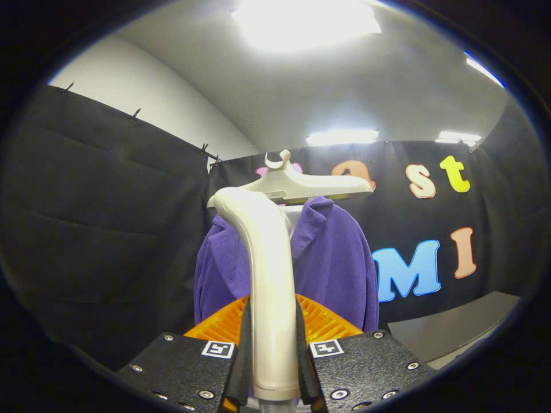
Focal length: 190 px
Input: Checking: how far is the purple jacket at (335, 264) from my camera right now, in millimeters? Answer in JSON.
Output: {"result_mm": 285}
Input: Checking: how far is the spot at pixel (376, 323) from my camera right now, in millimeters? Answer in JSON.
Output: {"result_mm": 246}
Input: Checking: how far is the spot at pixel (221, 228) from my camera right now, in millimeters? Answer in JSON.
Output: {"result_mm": 350}
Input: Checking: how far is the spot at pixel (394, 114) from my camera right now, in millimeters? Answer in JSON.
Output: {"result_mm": 2183}
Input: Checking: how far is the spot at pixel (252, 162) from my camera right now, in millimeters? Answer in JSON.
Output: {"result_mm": 1141}
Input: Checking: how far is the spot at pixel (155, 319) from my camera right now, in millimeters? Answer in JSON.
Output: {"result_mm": 560}
